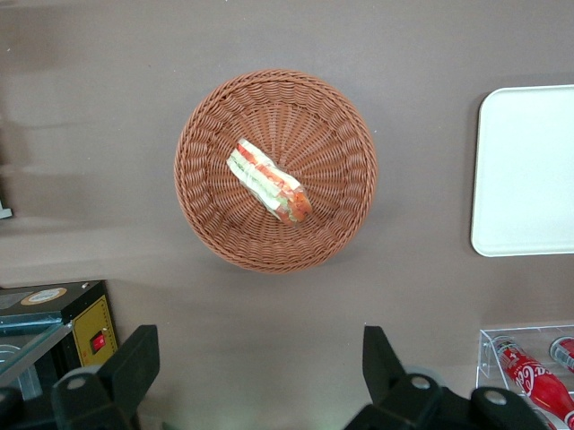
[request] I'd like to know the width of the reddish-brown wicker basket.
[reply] Roughly 29.0 centimeters.
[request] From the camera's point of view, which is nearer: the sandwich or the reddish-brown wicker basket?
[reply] The sandwich.
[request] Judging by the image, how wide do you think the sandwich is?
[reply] Roughly 4.8 centimeters.
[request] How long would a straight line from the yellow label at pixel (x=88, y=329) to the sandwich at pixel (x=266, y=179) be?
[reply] Roughly 36.4 centimeters.
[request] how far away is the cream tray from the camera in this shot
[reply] Roughly 54.8 centimeters.
